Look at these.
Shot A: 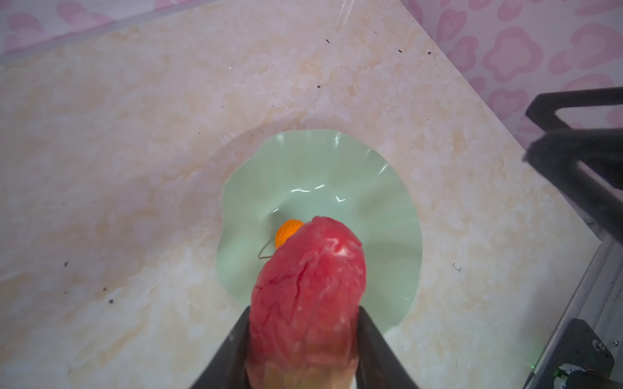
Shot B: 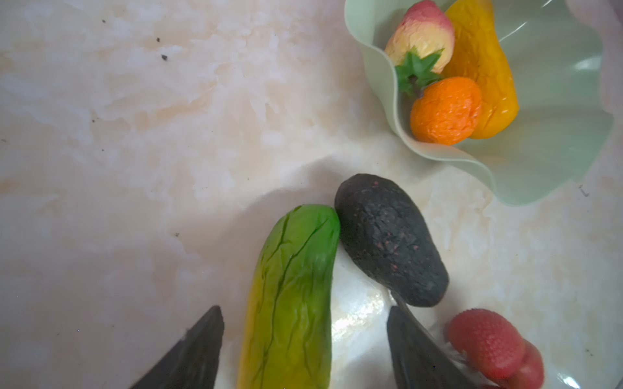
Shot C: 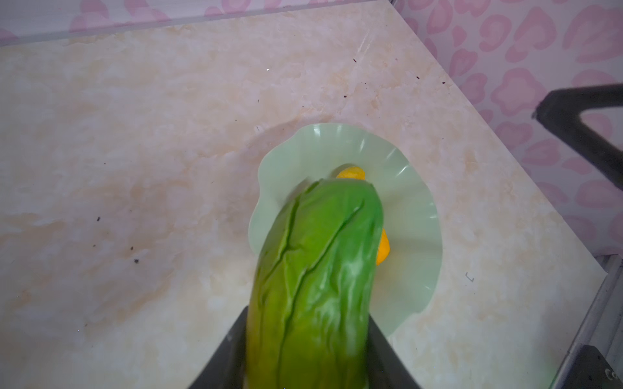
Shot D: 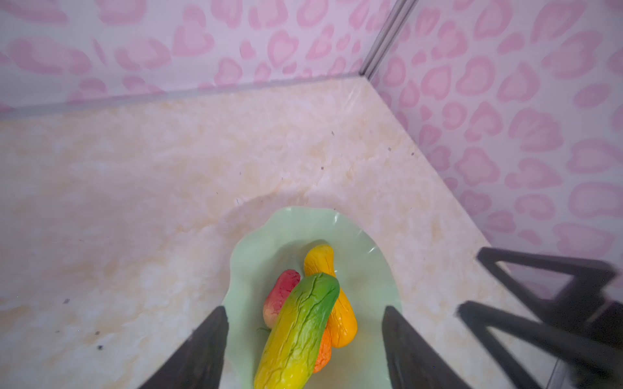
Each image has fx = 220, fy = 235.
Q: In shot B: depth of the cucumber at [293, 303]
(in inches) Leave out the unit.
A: 4.2
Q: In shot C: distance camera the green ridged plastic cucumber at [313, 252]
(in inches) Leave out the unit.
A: 2.7
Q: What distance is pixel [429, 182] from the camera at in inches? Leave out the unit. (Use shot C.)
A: 14.5
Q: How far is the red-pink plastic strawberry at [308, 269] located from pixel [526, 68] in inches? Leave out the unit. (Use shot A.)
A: 23.0
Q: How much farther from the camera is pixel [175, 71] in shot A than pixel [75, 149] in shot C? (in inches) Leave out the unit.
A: 2.4
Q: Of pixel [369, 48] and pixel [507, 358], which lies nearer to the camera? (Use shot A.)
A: pixel [507, 358]
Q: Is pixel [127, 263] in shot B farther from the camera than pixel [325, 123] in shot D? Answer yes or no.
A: no
